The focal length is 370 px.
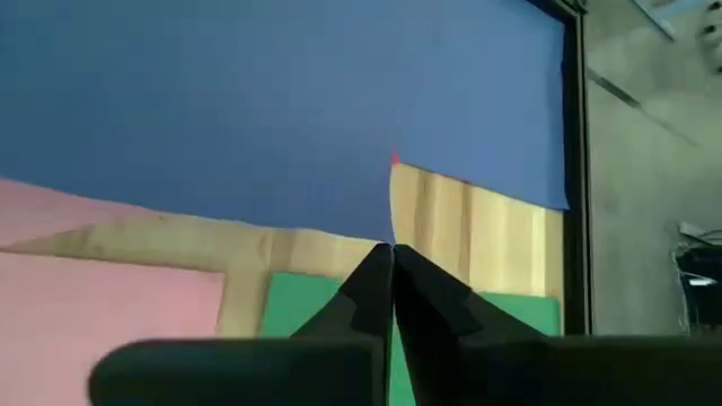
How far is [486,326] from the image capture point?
61 mm

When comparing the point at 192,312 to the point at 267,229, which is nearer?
the point at 192,312

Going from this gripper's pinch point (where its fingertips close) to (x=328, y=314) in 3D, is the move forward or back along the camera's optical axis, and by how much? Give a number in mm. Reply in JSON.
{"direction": "back", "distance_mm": 43}

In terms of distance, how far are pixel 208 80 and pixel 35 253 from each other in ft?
0.418

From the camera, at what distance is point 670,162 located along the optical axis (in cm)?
225.4

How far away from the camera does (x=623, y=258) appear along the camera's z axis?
6.015ft

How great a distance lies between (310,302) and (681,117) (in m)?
3.148

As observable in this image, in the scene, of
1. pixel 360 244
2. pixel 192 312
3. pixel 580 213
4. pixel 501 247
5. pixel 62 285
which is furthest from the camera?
pixel 580 213

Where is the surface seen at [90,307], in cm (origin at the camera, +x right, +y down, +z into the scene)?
(-13.5, 5.2, 18.2)

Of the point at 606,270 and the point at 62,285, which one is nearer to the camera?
the point at 62,285

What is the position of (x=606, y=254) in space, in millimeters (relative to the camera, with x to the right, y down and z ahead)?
(1177, 245, 1759)

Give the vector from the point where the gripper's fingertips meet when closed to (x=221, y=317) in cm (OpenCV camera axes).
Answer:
(-9.2, 4.8, 10.4)

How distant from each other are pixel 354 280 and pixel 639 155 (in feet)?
8.331

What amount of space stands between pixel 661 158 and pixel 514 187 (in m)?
2.492

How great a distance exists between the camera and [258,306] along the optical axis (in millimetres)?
225

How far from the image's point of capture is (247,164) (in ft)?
0.762

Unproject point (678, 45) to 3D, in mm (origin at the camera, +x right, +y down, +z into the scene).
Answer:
(2218, -1104, 2558)

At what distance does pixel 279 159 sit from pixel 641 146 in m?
2.496

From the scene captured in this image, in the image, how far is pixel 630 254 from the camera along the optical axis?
187.1cm

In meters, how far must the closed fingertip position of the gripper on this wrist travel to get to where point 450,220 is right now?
0.217

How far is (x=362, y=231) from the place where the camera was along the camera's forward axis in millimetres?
269

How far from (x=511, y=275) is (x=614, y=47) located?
2.358 m

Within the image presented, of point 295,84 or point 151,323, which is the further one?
point 295,84

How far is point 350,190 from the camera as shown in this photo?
0.269 meters

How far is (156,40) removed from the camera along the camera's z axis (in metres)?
0.213

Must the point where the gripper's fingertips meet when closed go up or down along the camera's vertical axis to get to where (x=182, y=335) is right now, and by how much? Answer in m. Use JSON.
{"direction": "down", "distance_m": 0.054}

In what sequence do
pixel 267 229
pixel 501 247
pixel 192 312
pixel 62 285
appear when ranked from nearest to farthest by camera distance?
pixel 62 285 < pixel 192 312 < pixel 267 229 < pixel 501 247
